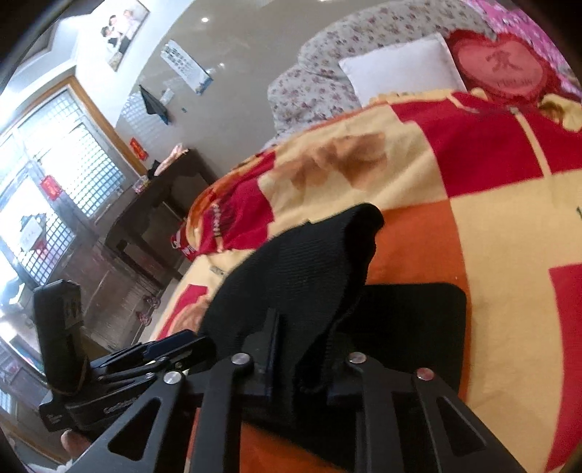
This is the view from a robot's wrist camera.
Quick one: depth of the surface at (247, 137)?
~133.9 centimetres
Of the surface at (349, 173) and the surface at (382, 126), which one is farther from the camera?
the surface at (382, 126)
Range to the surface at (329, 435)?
~10.7 centimetres
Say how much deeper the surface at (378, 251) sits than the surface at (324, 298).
~9.3 centimetres
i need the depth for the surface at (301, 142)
~41.0 centimetres
